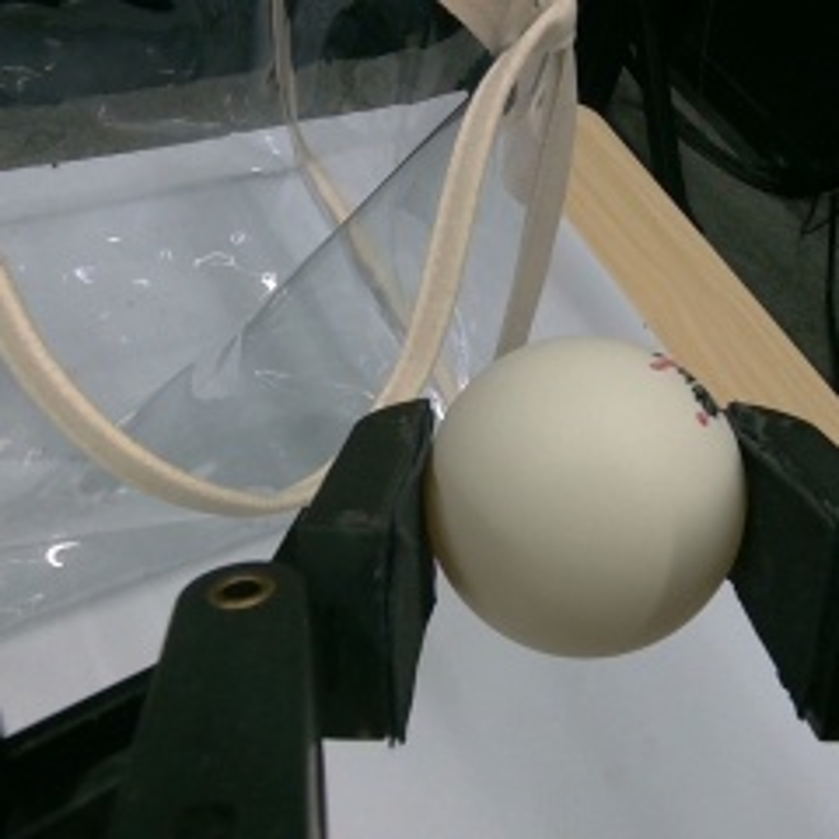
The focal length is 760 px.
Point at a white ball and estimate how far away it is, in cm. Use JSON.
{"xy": [585, 466], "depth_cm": 7.7}
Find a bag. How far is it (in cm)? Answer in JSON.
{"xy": [103, 323], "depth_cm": 34.3}
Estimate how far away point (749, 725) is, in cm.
30.6
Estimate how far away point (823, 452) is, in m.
0.08
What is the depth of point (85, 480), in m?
0.30
